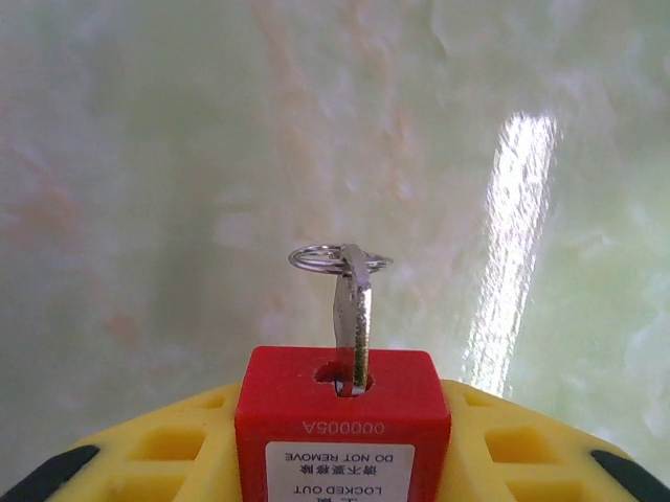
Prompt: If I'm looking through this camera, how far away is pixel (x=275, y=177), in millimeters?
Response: 154 mm.

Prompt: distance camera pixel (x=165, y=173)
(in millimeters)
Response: 151 mm.

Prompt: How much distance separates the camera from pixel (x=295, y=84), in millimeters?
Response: 152 mm.

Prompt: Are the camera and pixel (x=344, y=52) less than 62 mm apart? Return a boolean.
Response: False

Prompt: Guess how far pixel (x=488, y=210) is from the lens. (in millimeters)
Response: 160 mm.

